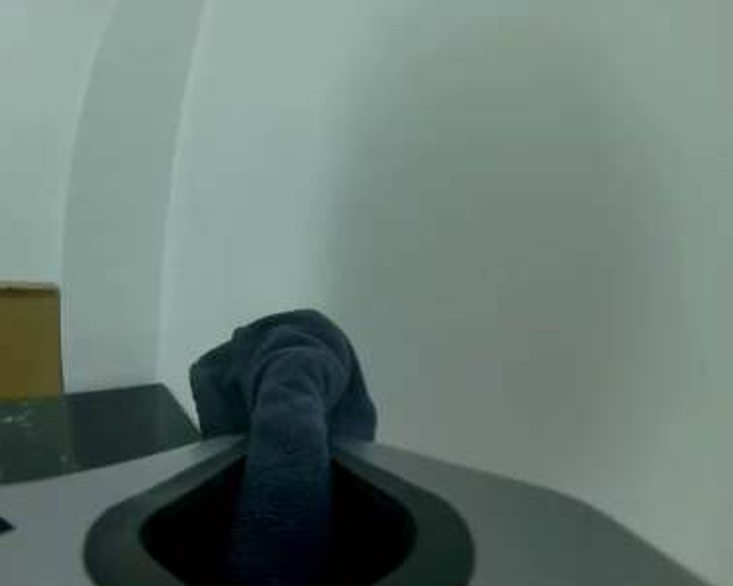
Between the surface at (183,234) and the surface at (494,179), the distance is 0.477 m.
Looking through the camera, the surface at (67,236) is about 0.343 m away.
The distance between the lens and the cloth at (291,365) is 0.104 m.
Looking through the camera, the surface at (494,179) is about 0.187 m away.
The surface at (304,398) has a depth from the camera of 0.094 m.
The distance between the lens and the surface at (183,234) is 0.444 m.
The surface at (257,451) sits 0.078 m from the camera.
